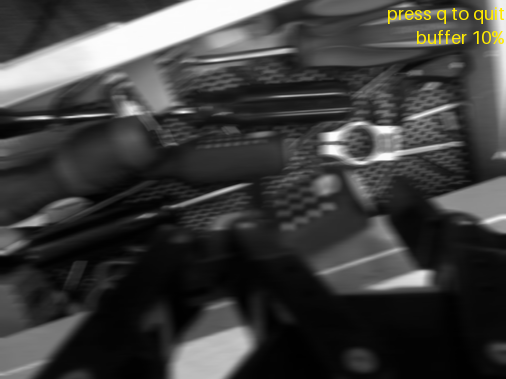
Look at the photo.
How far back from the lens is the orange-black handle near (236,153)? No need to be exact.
0.27 metres
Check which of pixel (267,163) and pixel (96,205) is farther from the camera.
pixel (96,205)
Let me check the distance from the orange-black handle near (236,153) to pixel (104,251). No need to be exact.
0.14 metres
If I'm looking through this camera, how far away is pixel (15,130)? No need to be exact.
0.32 metres
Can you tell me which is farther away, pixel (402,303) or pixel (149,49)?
pixel (149,49)
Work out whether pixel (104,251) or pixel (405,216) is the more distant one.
pixel (104,251)
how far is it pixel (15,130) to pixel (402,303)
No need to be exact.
0.33 metres
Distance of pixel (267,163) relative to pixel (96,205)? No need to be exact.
0.15 metres
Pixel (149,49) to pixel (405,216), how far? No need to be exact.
0.19 metres
